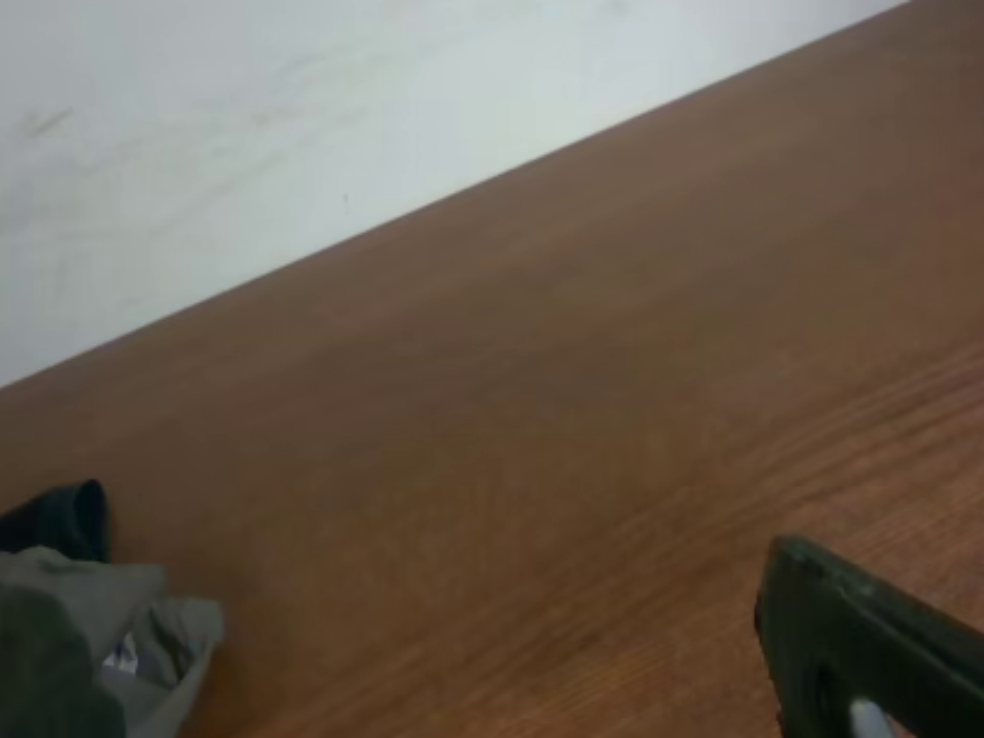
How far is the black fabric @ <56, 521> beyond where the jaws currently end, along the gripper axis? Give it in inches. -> 9.4 inches
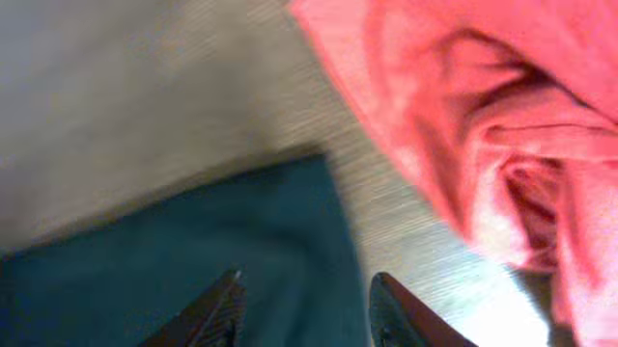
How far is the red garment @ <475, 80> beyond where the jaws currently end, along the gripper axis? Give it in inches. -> 2.6 inches
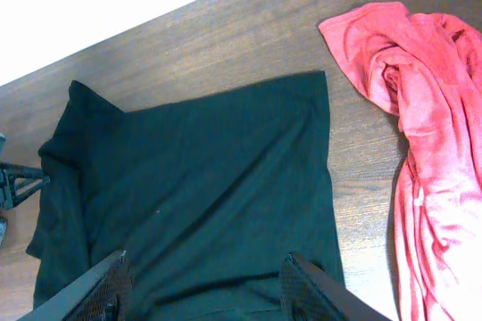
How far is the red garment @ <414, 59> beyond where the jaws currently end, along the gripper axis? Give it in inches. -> 12.7 inches
